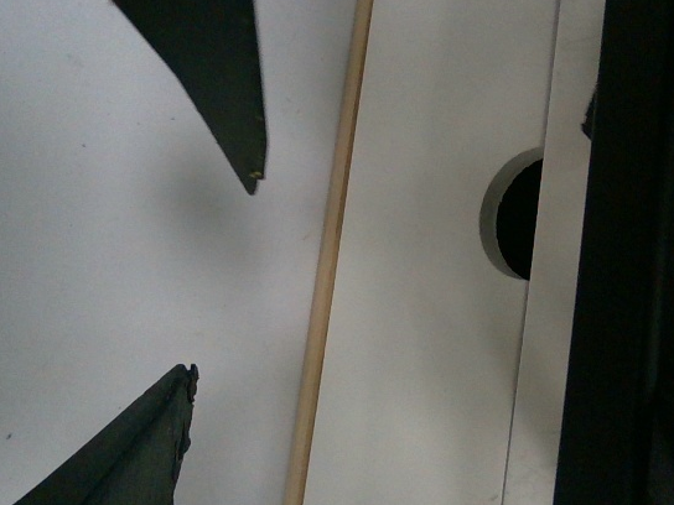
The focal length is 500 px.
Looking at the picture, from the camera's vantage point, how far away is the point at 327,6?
0.24m

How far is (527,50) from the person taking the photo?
0.496 feet

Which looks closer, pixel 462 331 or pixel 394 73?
pixel 462 331

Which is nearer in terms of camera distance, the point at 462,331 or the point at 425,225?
the point at 462,331

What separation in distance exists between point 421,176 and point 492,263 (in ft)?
0.16

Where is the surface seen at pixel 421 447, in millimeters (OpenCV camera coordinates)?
(28, 65, 162)

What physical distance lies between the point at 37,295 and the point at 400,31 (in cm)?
17.7

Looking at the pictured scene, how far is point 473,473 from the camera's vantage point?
14.3 centimetres

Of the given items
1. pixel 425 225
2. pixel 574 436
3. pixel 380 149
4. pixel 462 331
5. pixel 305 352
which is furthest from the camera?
pixel 305 352

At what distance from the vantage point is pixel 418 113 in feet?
0.63

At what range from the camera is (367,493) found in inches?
7.13

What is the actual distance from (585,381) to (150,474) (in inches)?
3.03

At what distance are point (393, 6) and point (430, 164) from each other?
3.43 inches

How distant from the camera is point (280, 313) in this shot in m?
0.23

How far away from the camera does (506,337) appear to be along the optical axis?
0.14 meters

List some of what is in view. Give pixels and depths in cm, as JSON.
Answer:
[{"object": "half-round notch", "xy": [514, 219], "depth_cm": 14.7}]

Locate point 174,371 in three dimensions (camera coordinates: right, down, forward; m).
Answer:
(-0.033, 0.024, 0.100)

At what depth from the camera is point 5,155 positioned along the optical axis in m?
0.17
